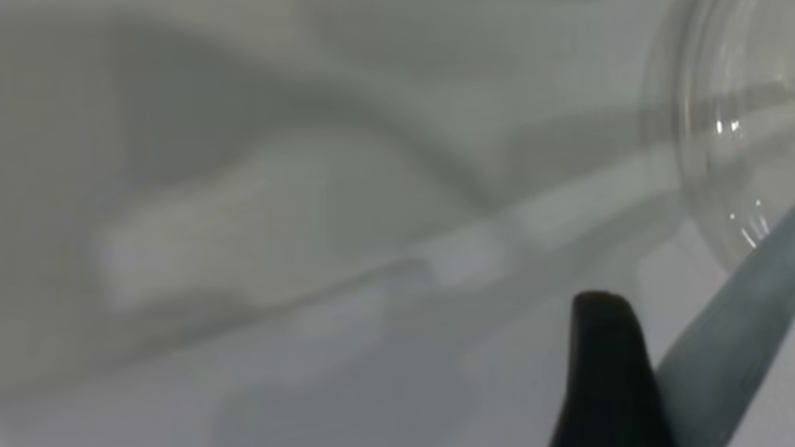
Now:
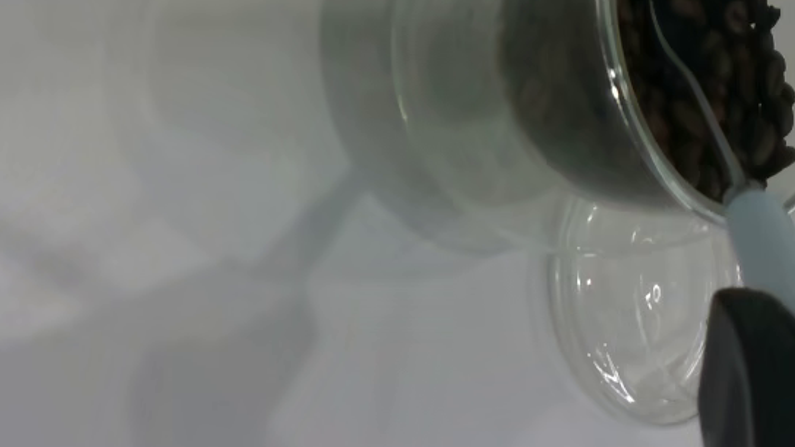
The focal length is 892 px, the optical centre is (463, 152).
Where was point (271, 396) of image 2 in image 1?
[332, 111]
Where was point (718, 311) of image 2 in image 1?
on the gripper
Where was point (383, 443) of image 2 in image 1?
[485, 196]
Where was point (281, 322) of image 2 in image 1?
[346, 15]
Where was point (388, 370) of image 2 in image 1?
[493, 103]
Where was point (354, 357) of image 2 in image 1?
[447, 78]
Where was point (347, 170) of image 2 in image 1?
out of view
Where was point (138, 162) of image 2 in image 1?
out of view
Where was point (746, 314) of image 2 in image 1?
on the gripper
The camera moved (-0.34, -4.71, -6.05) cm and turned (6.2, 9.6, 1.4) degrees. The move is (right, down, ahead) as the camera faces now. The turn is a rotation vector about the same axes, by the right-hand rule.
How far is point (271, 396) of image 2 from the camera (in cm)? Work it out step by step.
Match in image 1: (332, 111)
Lens distortion: small
Corrected for the turn = (332, 111) rotated by (-6.2, -9.6, -1.4) degrees = (174, 213)
Shift in y = 213 − 396 = -183 px
Pixels from centre = 213 − 152 = 61 px
Depth = (focal length × move down − pixels from centre × move ahead) / shift = (892 × (-4.71) − 61 × (-6.05)) / (-183) = (-4201.32 − (-369.05)) / (-183) = -3832.27 / (-183) = 20.9 cm
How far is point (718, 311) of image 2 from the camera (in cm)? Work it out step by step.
Match in image 1: it moves with the camera, so can't triangulate
Depth by eye ≈ 12.2 cm
